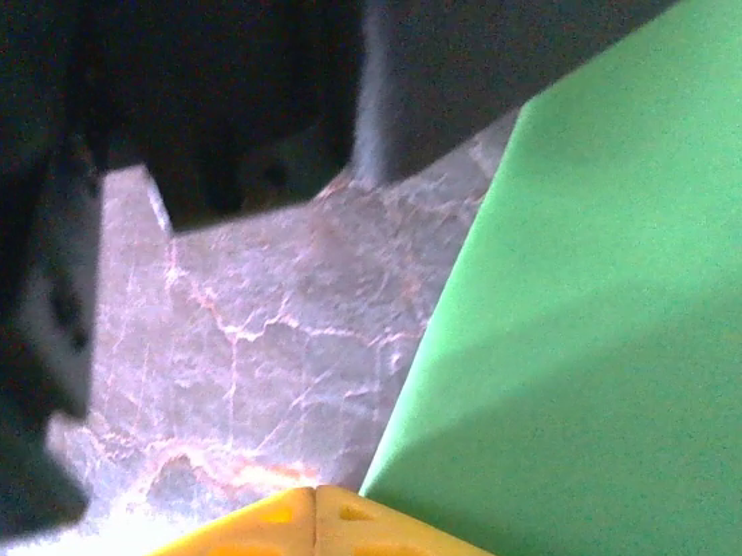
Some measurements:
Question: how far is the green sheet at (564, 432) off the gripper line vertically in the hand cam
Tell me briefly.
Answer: Should be 2.7 cm up.

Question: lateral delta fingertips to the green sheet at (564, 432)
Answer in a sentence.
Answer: It's 3.3 cm to the right.

